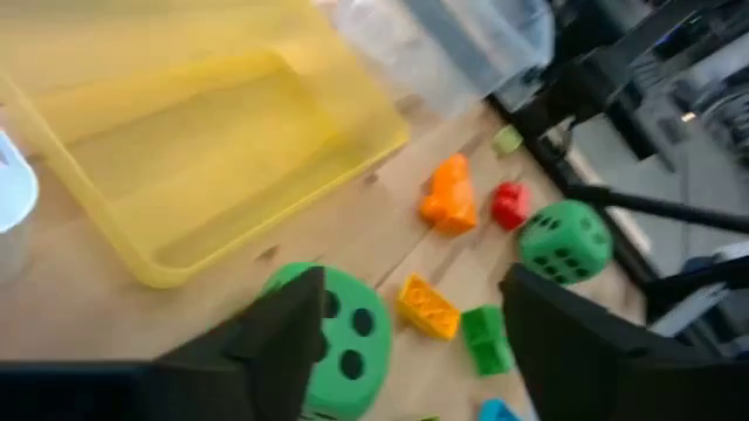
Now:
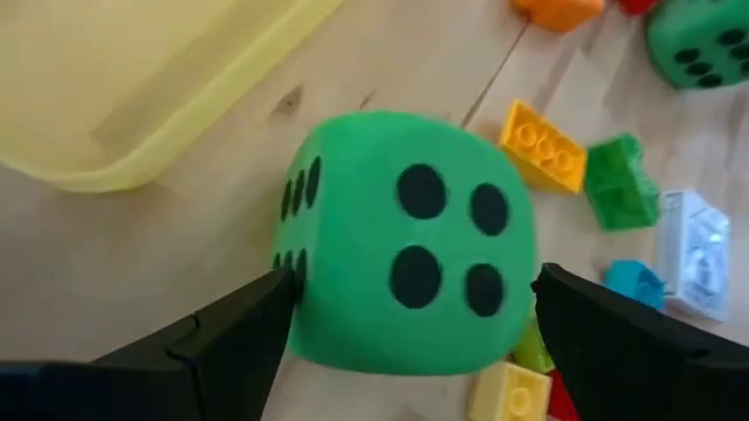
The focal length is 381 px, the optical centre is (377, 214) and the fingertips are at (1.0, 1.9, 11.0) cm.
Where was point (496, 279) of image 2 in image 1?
[361, 361]
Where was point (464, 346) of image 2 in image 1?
[336, 392]
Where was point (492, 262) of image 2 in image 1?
[360, 351]
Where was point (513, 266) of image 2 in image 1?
[372, 356]
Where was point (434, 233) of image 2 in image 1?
[329, 327]
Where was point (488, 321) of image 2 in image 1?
[353, 382]
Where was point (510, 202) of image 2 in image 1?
[376, 321]
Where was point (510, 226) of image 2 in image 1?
[374, 333]
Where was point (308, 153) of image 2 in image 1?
[273, 279]
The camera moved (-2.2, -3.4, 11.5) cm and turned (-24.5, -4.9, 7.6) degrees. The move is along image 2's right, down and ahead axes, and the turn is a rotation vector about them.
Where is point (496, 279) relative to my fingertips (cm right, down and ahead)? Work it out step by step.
Same point in image 1: (361, 361)
Lens distortion: small
Without the rotation = (361, 361) rotated by (24.5, 4.9, -7.6) degrees = (402, 190)
Disparity in x = 402 - 496 = -94 px
Pixels from centre = 402 - 377 = 25 px
Depth = (focal length * move right - pixels from centre * move ahead) / disparity = (381 * (-2.2) - 25 * 11.5) / (-94) = (-838.2 - 287.5) / (-94) = -1125.7 / (-94) = 12.0 cm
Right of the camera = (x - centre x) * depth / focal length = (496 - 377) * 12.0 / 381 = 3.7 cm
Down from the camera = (y - centre y) * depth / focal length = (279 - 214) * 12.0 / 381 = 2.0 cm
From the fingertips = (right, down, depth) - fingertips = (3.7, 2.0, 12.0) - (1.0, 1.9, 11.0) = (2.7, 0.1, 1.0) cm
Would closing now pinch that exact spot? maybe
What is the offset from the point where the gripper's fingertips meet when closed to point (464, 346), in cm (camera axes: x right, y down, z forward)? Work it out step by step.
Same point in image 1: (336, 392)
Lens distortion: small
Without the rotation = (336, 392) rotated by (24.5, 4.9, -7.6) degrees = (383, 219)
Disparity in y = 219 - 346 = -127 px
Pixels from centre = 219 - 214 = 5 px
Depth = (focal length * move down - pixels from centre * move ahead) / disparity = (381 * (-3.4) - 5 * 11.5) / (-127) = (-1295.4 - 57.5) / (-127) = -1352.9 / (-127) = 10.7 cm
Right of the camera = (x - centre x) * depth / focal length = (464 - 377) * 10.7 / 381 = 2.4 cm
Down from the camera = (y - centre y) * depth / focal length = (346 - 214) * 10.7 / 381 = 3.7 cm
From the fingertips = (right, down, depth) - fingertips = (2.4, 3.7, 10.7) - (1.0, 1.9, 11.0) = (1.4, 1.8, -0.3) cm
Would closing now pinch that exact spot? maybe
